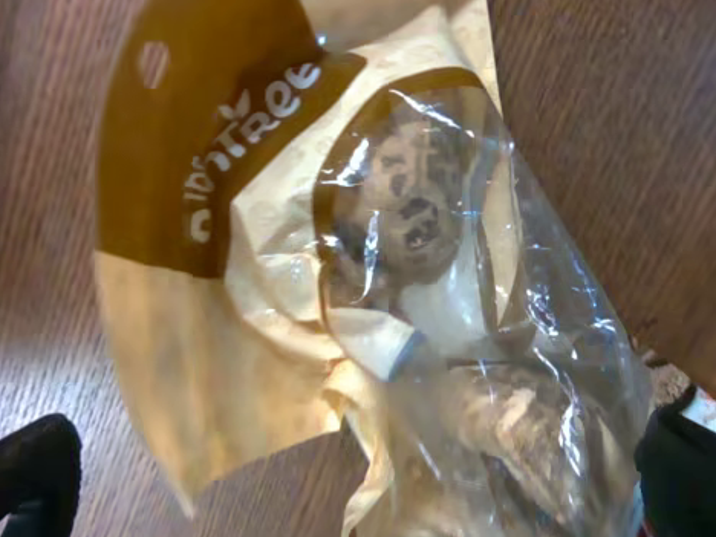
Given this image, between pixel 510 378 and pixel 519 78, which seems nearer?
pixel 510 378

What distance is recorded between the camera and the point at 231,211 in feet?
0.34

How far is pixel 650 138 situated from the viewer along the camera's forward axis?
0.425 ft

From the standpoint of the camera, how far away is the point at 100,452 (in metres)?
0.17

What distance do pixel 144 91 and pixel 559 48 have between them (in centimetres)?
10.2

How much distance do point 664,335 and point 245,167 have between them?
126 mm

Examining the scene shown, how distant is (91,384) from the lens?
0.542 feet

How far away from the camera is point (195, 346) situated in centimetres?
9.3

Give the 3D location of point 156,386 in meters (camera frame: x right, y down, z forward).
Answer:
(-0.033, 0.020, 0.085)

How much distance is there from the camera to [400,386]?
97mm

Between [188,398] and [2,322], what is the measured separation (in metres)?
0.11

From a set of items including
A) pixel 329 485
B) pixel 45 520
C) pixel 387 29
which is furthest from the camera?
pixel 329 485

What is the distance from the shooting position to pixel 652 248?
0.14 meters

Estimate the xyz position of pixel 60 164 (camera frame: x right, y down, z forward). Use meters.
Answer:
(-0.087, -0.031, 0.151)

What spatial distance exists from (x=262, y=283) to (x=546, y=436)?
0.07 meters

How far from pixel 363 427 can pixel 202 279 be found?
4.3cm

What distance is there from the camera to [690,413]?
0.467ft

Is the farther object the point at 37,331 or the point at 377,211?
the point at 37,331

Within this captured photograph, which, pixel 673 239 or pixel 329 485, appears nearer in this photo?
pixel 673 239

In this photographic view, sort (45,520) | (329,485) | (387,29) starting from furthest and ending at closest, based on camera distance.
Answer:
(329,485)
(387,29)
(45,520)

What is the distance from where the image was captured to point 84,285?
0.519 ft

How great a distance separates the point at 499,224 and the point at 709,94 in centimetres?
8.0

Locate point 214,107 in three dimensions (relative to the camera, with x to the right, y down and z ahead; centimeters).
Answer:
(-3.0, -3.4, 10.7)
